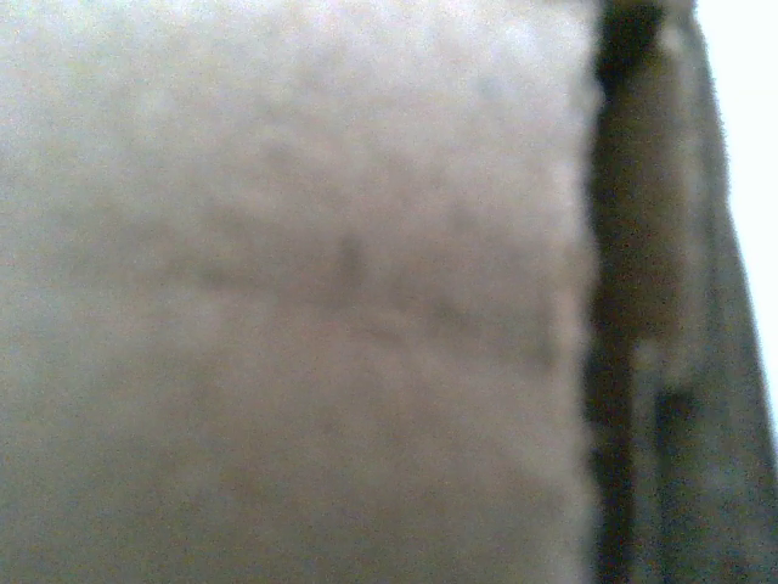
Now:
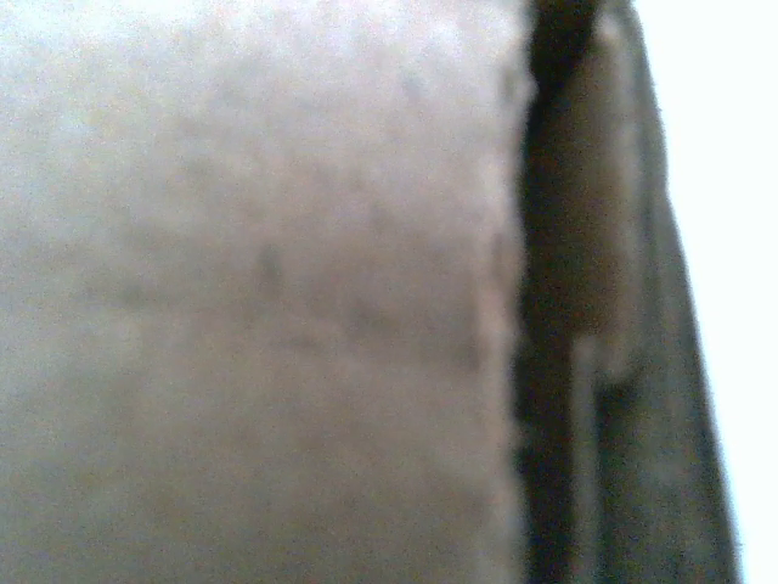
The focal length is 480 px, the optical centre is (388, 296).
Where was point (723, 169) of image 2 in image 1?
out of view
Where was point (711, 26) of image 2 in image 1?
out of view
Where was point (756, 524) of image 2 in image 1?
out of view
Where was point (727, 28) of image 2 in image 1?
out of view
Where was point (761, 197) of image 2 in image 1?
out of view
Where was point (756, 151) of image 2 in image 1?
out of view
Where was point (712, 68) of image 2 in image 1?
out of view
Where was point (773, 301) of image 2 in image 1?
out of view
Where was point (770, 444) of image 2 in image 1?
out of view
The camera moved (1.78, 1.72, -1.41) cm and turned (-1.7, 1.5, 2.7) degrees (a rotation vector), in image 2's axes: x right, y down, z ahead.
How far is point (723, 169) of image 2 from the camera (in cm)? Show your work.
Match in image 1: out of view, so can't triangulate
Depth ≈ 23.4 cm
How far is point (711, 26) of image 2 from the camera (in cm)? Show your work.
Match in image 1: out of view, so can't triangulate
Depth ≈ 25.6 cm
